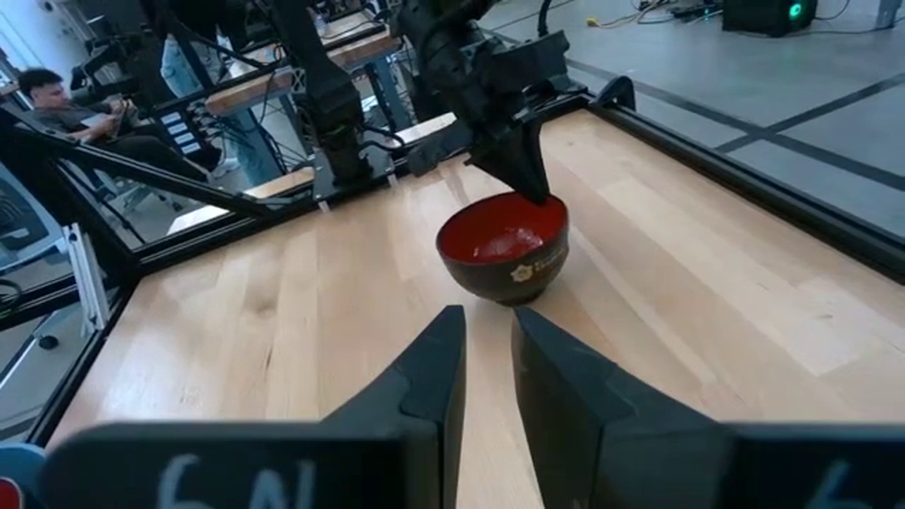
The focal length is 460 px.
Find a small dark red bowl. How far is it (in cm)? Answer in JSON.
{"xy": [504, 238], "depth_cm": 43.4}
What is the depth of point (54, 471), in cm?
3.5
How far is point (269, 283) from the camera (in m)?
0.56
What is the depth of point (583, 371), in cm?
7.2
